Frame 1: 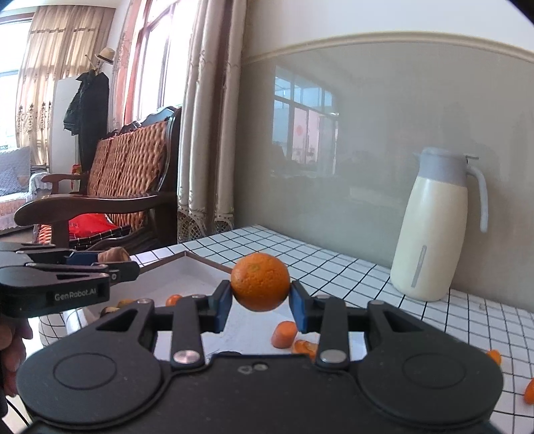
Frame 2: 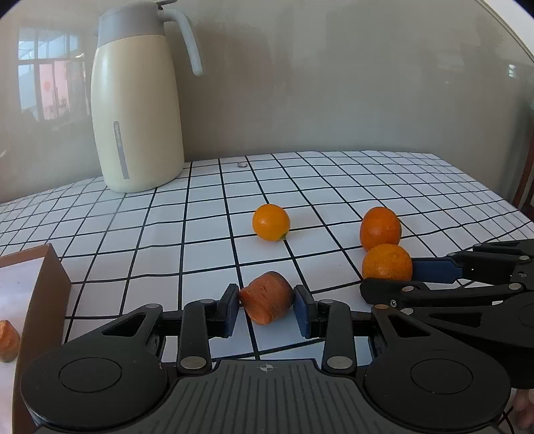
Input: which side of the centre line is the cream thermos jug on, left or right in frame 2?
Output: left
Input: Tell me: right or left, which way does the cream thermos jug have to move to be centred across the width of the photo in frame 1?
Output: left
